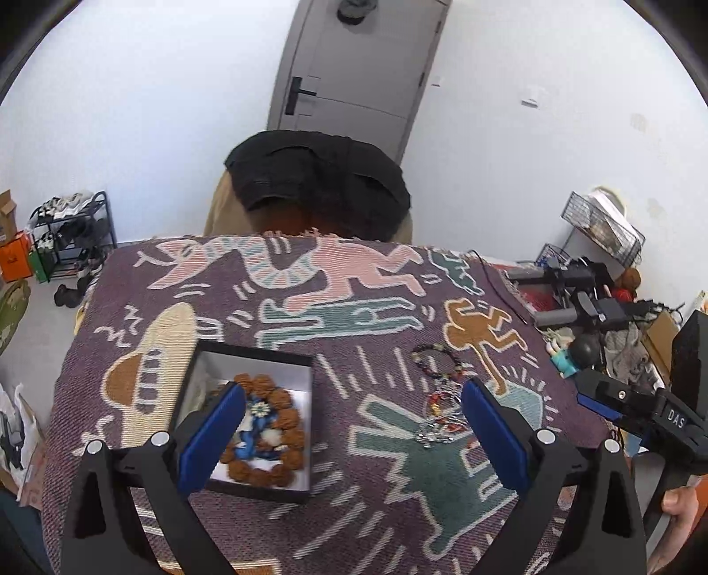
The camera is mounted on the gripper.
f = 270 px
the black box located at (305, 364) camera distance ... 0.225 m
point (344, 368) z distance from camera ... 0.300 m
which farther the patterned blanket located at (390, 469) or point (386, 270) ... Point (386, 270)
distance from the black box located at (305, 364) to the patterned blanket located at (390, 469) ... 0.127 m
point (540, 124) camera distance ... 0.720 m
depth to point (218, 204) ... 0.529 m
